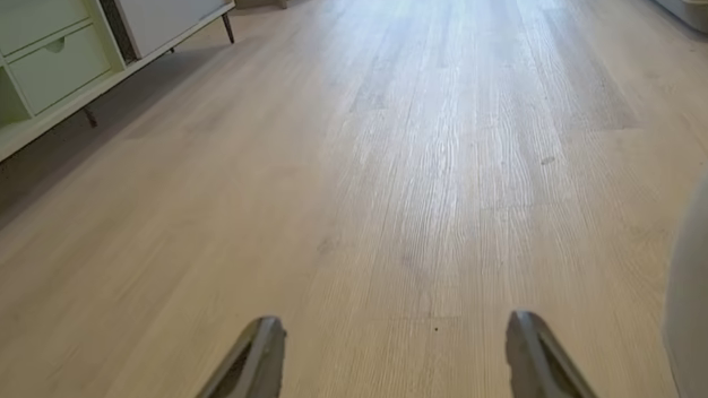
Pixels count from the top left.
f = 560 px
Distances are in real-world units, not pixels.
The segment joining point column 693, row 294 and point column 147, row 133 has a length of 1.75 metres.
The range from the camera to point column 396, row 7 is 2.81 metres.
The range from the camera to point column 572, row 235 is 0.92 metres.
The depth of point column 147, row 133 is 1.89 metres.
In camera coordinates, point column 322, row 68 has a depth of 2.13 metres.
